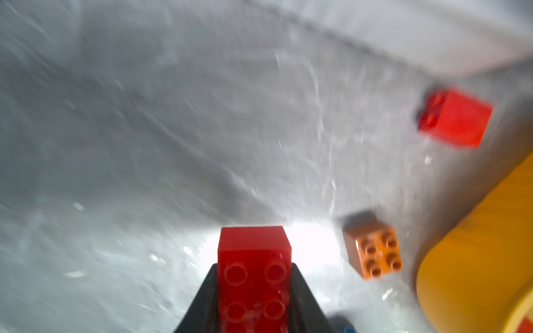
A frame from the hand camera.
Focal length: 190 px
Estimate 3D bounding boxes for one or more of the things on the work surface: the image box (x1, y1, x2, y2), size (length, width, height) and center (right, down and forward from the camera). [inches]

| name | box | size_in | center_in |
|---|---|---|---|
| orange toy brick | [343, 221, 403, 280] | [1.4, 1.4, 0.9] | [3.2, 2.3, 5.9] |

